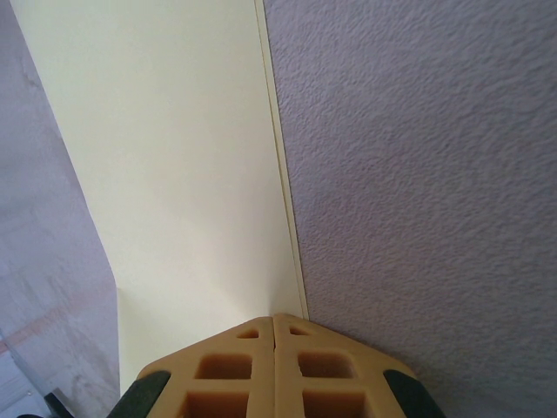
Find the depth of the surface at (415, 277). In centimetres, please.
~6.1 centimetres

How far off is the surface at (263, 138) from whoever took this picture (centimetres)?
~6.9 centimetres

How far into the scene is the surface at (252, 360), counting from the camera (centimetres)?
~6.9 centimetres

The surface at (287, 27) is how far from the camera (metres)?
~0.056 metres

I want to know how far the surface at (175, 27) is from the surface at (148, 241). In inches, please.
~2.8 inches

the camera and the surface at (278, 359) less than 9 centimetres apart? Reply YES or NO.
YES

